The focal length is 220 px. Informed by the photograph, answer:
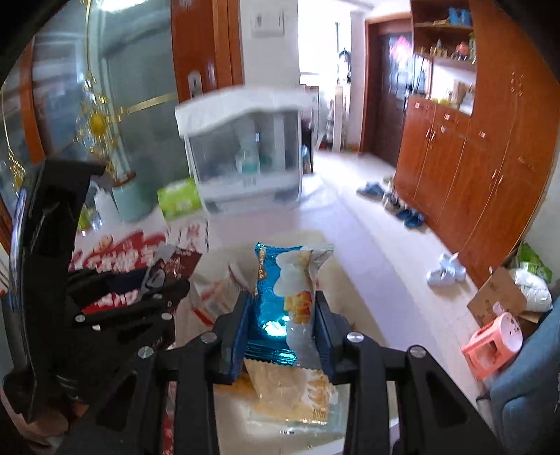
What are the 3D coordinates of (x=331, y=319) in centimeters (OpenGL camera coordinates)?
(2.3, -3.5, -8.9)

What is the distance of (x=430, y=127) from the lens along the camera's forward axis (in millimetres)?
1230

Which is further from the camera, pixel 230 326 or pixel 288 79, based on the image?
pixel 288 79

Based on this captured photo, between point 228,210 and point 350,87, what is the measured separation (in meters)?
2.998

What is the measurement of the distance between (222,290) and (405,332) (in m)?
0.304

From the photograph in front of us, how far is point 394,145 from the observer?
2.315 m

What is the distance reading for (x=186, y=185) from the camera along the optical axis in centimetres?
53.9

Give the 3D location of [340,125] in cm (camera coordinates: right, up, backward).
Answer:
(85.0, 164.7, -266.3)

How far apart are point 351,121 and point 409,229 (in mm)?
1993

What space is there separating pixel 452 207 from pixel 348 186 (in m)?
1.100

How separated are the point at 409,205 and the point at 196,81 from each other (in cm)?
198.7

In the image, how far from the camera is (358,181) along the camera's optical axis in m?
2.183

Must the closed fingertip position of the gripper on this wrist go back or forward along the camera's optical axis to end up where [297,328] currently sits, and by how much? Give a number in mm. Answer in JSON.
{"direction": "back", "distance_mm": 35}

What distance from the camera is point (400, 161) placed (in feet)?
5.659

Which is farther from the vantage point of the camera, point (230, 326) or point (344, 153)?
point (344, 153)

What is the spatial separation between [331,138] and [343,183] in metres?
1.130

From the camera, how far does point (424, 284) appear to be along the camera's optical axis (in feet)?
3.834

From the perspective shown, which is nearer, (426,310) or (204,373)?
(204,373)

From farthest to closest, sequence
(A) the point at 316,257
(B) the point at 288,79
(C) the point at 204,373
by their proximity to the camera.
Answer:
(B) the point at 288,79, (A) the point at 316,257, (C) the point at 204,373

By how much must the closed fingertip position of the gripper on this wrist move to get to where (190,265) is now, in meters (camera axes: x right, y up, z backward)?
(-0.084, 0.014, -0.054)

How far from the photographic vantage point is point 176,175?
62.3 cm

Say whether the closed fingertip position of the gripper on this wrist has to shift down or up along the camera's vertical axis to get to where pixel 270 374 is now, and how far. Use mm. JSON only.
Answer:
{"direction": "down", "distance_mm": 107}

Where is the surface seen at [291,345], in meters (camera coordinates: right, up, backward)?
(0.005, -0.049, -0.091)

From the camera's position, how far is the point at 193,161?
409 millimetres

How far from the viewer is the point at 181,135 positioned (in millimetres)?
342

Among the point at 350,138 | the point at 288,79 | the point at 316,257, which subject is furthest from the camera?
the point at 350,138

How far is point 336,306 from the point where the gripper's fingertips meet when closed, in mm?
232
